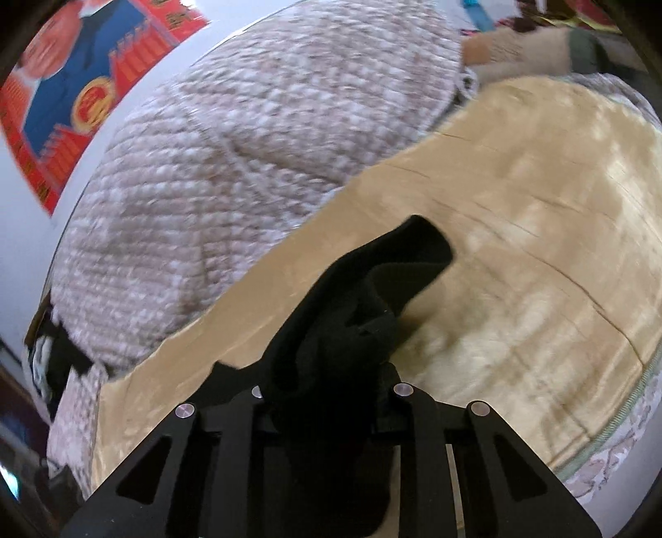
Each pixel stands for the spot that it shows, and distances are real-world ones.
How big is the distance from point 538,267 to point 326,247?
0.27 meters

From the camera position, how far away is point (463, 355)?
0.480 ft

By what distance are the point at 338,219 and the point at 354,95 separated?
301mm

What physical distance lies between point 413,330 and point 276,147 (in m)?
0.40

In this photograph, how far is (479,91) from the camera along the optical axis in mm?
363

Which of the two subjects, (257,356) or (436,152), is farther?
(436,152)

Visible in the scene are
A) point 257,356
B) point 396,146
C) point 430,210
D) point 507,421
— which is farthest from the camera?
point 396,146

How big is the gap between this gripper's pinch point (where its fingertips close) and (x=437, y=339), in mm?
84

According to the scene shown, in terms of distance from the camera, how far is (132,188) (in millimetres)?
378

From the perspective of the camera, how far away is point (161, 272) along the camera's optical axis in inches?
19.38

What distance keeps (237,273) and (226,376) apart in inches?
12.23

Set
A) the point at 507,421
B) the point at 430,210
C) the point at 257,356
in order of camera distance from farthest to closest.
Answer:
the point at 257,356, the point at 430,210, the point at 507,421

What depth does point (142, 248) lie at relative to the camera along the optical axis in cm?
46.8

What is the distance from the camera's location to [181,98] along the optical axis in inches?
13.48

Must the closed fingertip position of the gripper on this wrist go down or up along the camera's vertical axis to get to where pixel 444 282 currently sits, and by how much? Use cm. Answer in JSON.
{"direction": "up", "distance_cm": 3.2}

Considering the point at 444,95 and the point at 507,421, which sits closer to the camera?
the point at 507,421

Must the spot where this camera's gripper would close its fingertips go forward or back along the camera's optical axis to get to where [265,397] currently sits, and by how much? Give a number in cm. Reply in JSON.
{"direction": "back", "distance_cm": 5.5}

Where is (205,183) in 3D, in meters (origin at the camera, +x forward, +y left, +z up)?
(0.420, 0.237, 0.180)

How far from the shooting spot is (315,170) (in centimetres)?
47.0

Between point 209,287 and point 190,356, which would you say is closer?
point 190,356

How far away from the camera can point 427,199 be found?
27.3 cm

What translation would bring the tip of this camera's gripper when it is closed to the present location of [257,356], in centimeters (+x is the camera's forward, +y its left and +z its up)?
(16.0, 8.7, -5.8)

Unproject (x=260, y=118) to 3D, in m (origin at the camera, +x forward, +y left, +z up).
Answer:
(0.390, 0.126, 0.294)

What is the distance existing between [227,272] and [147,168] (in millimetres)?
291

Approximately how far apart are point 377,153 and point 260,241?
1.028 ft

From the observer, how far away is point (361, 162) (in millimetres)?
486

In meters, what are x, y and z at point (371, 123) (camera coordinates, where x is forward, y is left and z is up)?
(0.452, -0.086, 0.319)
